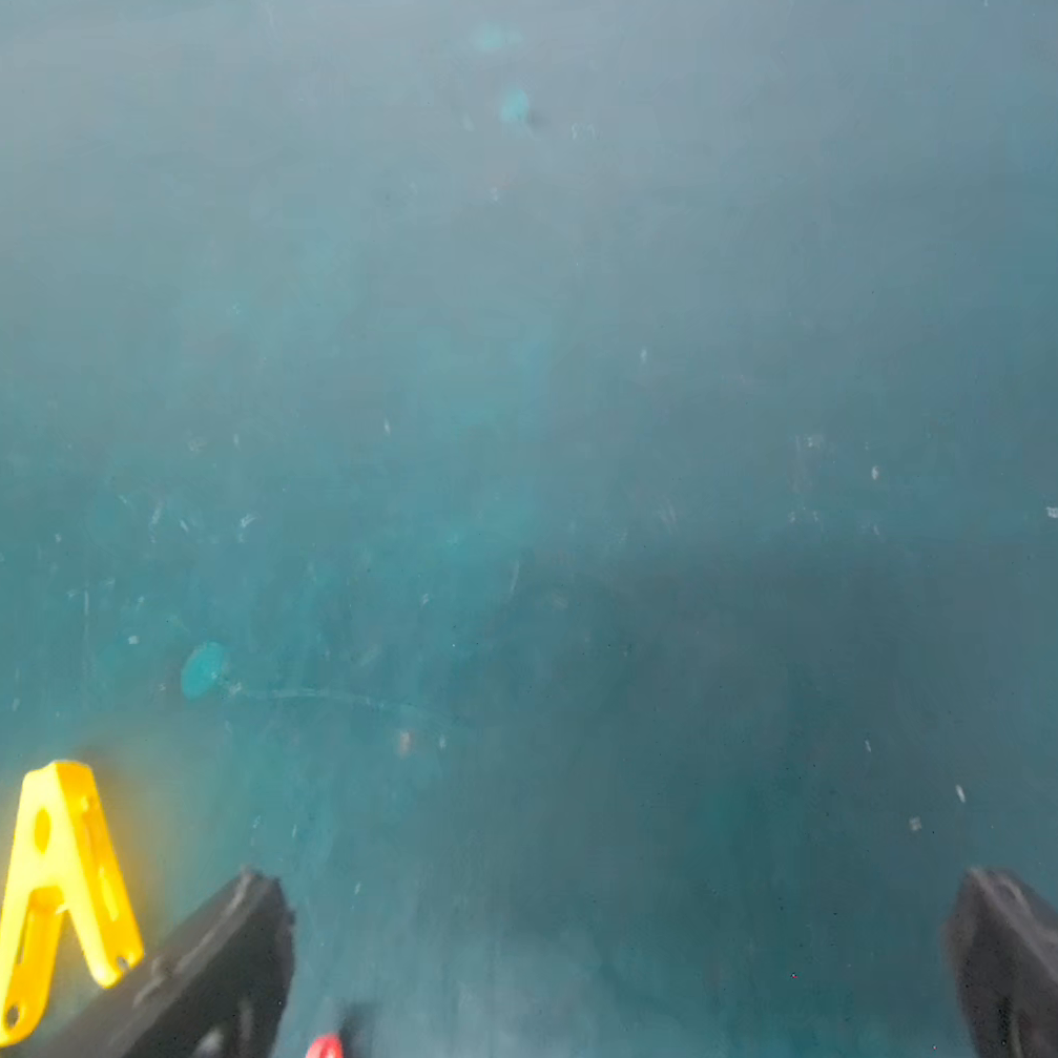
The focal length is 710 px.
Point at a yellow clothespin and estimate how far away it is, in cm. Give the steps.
Location: (63, 878)
Opposite edges: (3, 898), (134, 920)
Size in the image = √((134 − 3)² + (920 − 898)²) = 133 px
Physical size ≈ 3.1 cm
Distance = focal length × physical size ÷ size in the image = 710 × 3.1 ÷ 133 = 16.5 cm
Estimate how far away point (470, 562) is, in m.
0.205
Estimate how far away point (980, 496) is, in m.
0.194
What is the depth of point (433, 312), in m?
0.247
